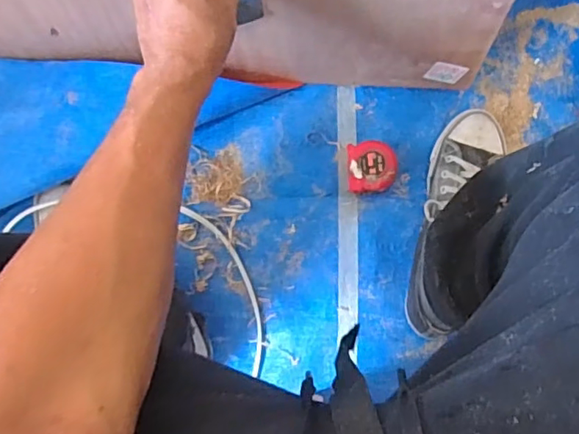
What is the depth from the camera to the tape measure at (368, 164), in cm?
69.3
